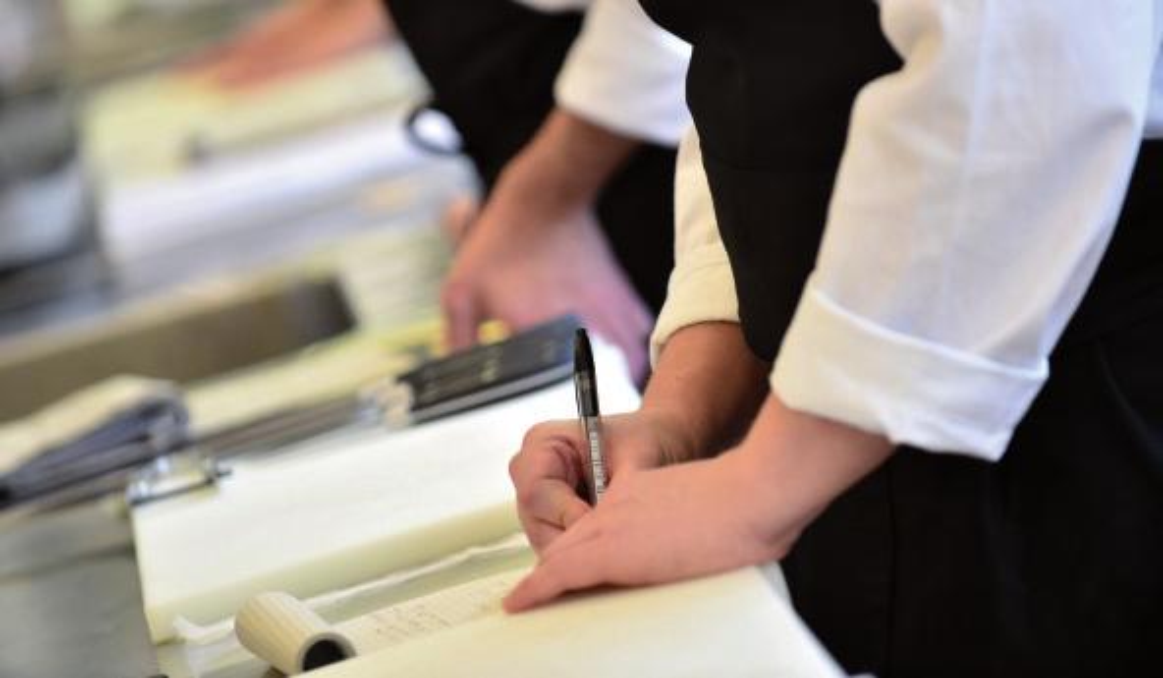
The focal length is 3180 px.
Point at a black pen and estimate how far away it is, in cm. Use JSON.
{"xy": [588, 413], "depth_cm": 190.3}
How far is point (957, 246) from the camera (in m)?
1.73
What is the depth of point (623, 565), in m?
1.78
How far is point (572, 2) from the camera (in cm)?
301.7
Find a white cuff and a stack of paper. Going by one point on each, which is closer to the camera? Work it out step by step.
White cuff: at (900, 382), depth ≈ 172.5 cm
Stack of paper: at (342, 509), depth ≈ 226.1 cm
Compare the depths: 172.5 < 226.1
Closer to the camera: white cuff
